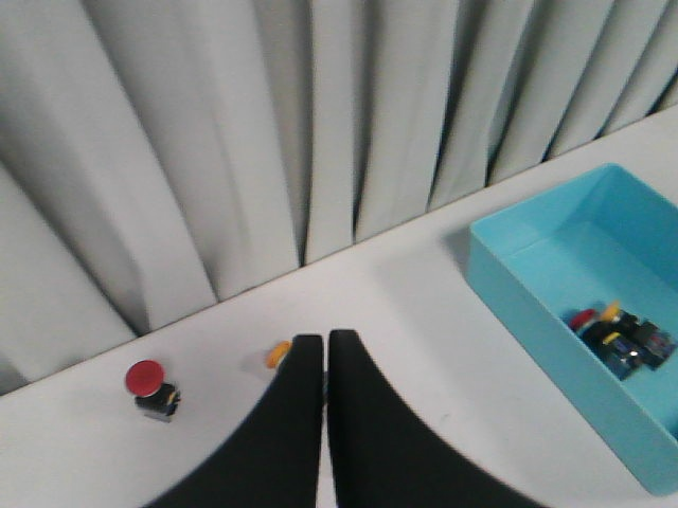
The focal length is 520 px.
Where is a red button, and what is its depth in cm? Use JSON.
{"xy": [144, 376], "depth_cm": 52.4}
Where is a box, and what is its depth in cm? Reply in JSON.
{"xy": [591, 242], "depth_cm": 71.5}
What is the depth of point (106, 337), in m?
0.61
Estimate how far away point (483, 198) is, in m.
0.78
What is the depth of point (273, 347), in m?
0.62
